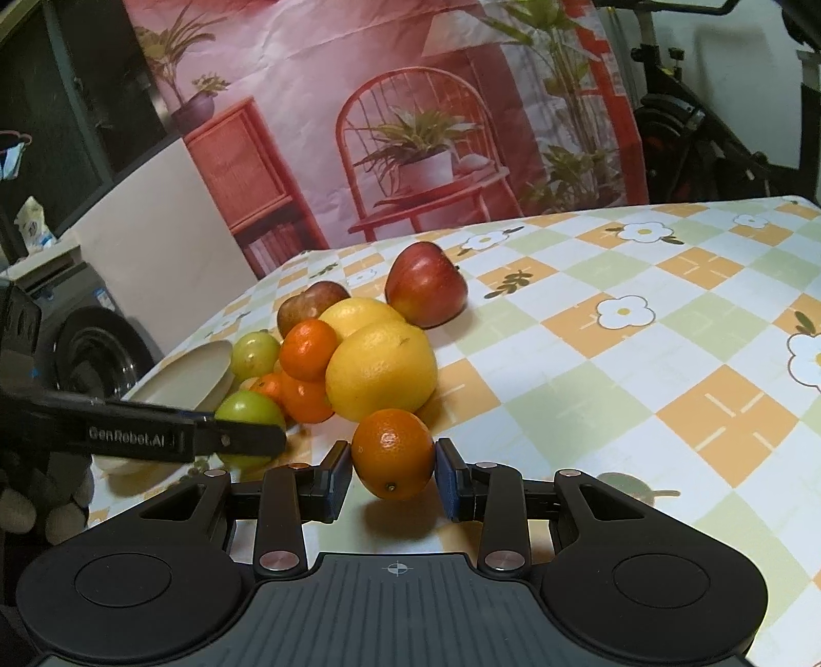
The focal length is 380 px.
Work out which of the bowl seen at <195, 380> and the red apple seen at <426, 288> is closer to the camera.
The red apple.
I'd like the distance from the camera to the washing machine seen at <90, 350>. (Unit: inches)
40.6 inches.
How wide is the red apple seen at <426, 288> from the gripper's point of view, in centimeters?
5.1 centimeters.
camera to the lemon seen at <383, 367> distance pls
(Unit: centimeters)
19.1 centimeters.
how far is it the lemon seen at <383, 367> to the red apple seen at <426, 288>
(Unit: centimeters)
8.6 centimeters.
